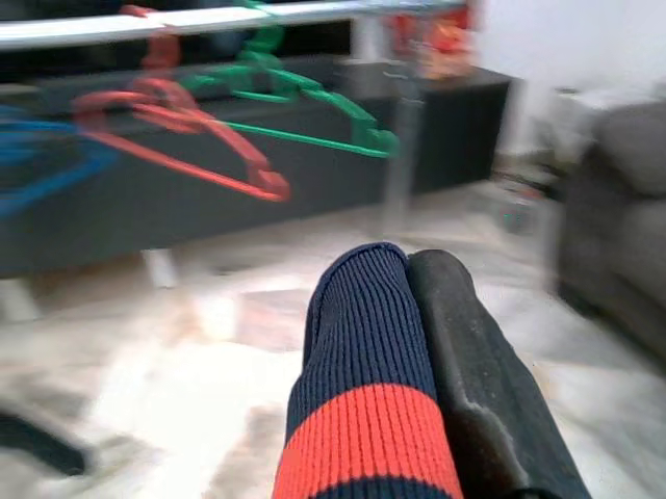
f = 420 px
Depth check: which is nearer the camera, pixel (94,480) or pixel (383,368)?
pixel (383,368)
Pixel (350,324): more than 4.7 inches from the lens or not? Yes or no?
No
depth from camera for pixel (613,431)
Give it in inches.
36.3
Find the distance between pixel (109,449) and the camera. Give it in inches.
36.1
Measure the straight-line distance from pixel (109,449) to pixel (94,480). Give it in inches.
2.5
